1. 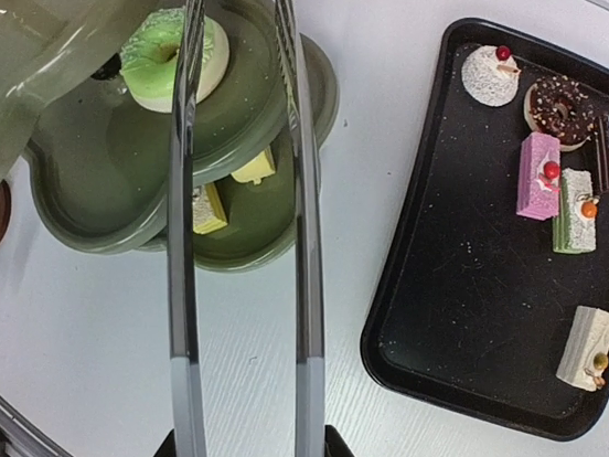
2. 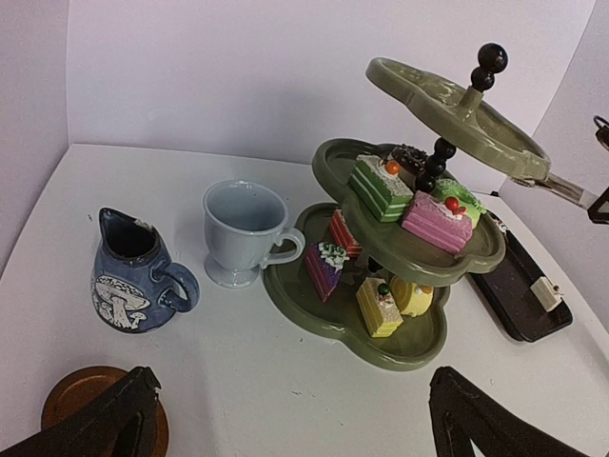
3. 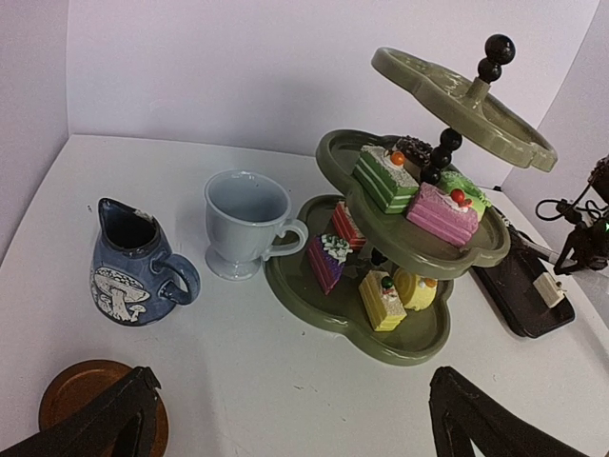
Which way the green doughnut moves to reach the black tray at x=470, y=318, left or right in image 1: right.
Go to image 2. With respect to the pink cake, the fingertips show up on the left side of the frame.
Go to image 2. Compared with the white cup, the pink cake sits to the right in the photo.
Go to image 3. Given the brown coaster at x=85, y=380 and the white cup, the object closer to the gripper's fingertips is the brown coaster.
